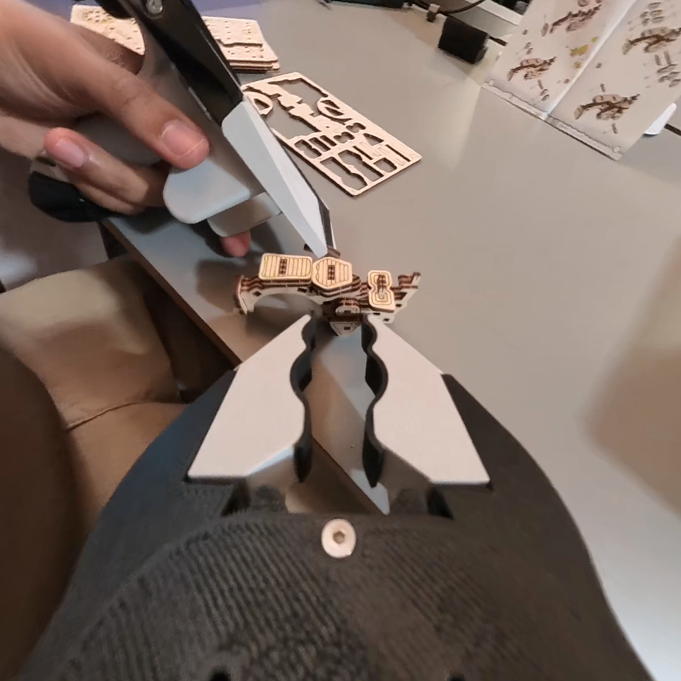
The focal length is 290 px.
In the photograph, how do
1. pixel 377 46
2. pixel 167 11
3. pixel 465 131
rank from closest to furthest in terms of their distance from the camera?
pixel 167 11 → pixel 465 131 → pixel 377 46

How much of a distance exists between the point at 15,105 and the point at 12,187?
0.644 meters

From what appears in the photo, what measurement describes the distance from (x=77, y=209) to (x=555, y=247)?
1.049 feet

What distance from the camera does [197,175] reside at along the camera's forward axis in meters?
0.129

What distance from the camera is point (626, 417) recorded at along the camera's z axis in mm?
164

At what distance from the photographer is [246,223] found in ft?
0.533

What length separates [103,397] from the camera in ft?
0.628

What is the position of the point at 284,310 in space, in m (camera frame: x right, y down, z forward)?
(-0.032, -0.017, 0.164)

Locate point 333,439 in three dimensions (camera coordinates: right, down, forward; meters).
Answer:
(-0.003, 0.047, 0.136)

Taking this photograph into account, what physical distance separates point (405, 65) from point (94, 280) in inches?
16.17

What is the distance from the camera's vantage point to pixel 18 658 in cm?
9.3

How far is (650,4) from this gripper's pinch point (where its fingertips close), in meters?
0.423

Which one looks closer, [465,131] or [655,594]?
[655,594]

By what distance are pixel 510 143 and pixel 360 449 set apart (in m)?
0.340

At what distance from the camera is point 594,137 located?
0.308m

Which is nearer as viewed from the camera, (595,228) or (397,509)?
(397,509)

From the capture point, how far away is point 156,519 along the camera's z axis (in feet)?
0.183

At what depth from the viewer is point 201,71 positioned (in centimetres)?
10.6

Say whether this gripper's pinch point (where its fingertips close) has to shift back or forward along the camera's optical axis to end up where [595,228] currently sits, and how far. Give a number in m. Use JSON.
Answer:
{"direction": "forward", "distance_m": 0.092}

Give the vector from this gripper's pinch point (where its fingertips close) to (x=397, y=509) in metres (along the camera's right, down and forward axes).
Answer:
(0.011, 0.048, -0.095)

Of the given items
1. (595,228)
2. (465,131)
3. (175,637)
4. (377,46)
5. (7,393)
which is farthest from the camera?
(377,46)

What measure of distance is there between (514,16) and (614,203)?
49.6 cm

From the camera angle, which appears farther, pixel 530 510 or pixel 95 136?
pixel 95 136

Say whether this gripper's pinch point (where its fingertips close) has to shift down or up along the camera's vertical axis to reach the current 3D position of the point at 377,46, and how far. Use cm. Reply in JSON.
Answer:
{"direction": "up", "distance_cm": 35.0}

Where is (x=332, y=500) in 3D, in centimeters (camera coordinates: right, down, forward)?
(-0.3, 7.3, 13.0)

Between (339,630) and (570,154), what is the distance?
42.5 centimetres

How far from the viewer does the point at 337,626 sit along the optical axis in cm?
4.1
